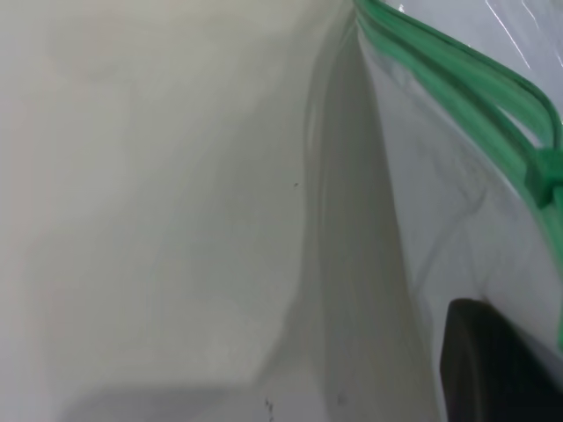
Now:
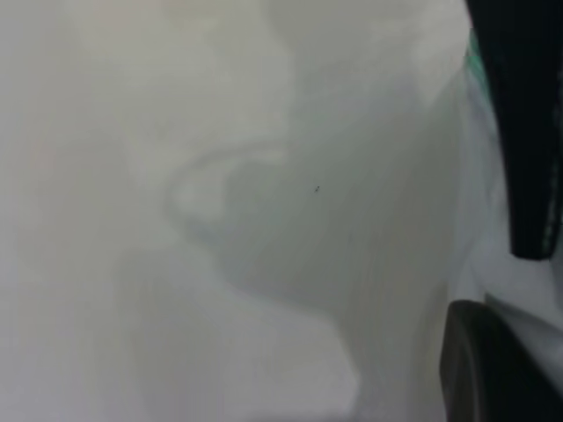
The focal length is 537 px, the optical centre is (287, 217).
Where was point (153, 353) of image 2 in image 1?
[129, 34]
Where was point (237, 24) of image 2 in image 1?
out of view
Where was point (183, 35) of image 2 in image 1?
out of view
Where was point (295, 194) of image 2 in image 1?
out of view
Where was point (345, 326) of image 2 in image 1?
[309, 64]
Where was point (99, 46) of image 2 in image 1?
out of view
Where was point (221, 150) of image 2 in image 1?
out of view
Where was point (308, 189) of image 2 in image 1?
out of view
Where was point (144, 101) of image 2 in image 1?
out of view
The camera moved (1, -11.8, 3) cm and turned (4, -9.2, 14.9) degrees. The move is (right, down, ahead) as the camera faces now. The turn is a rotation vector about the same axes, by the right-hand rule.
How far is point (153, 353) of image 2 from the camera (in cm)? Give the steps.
In image 1: (129, 34)
Lens distortion: small
Corrected for the turn = (129, 34) rotated by (-4, 9.2, -14.9) degrees = (186, 114)
Disparity in y = 114 − 353 = -239 px
Pixels from centre = 114 − 217 = -103 px
Depth = (focal length × move down − pixels from centre × move ahead) / disparity = (537 × (-11.8) − (-103) × 3) / (-239) = (-6336.6 − (-309)) / (-239) = -6027.6 / (-239) = 25.2 cm
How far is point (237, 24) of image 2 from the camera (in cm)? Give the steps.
In image 1: out of view, so can't triangulate
Depth by eye ≈ 33.2 cm
